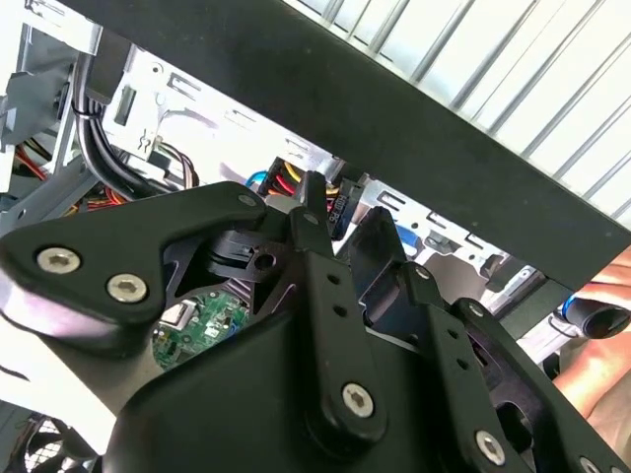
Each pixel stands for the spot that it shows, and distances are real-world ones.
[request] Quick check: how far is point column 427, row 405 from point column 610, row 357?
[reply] 59.8 cm
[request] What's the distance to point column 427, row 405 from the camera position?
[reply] 7.8 cm
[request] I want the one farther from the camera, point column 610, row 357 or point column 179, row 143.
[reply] Point column 610, row 357
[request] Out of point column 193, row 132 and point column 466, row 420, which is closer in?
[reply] Point column 466, row 420
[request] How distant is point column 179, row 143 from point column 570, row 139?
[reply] 32.8 cm
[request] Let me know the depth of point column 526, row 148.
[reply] 33.0 cm
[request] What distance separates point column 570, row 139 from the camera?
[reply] 32.6 cm
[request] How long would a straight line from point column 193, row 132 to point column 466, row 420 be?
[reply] 30.3 cm
